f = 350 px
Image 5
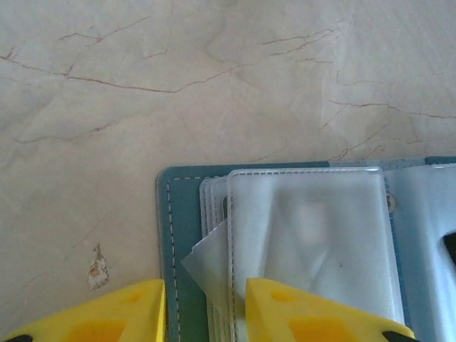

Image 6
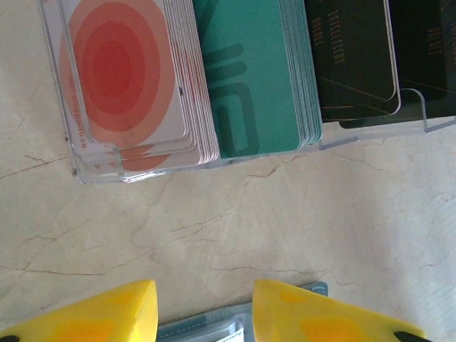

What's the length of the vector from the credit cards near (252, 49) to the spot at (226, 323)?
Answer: 13.2 centimeters
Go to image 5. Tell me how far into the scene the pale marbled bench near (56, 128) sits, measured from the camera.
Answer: 8.9 centimeters
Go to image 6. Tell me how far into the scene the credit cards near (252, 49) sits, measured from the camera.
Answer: 10.6 centimeters
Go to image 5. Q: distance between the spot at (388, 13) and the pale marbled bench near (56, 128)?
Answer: 13.3 centimeters
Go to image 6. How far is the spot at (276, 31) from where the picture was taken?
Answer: 10.2 centimeters
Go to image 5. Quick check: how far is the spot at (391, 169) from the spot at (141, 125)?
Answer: 9.3 centimeters
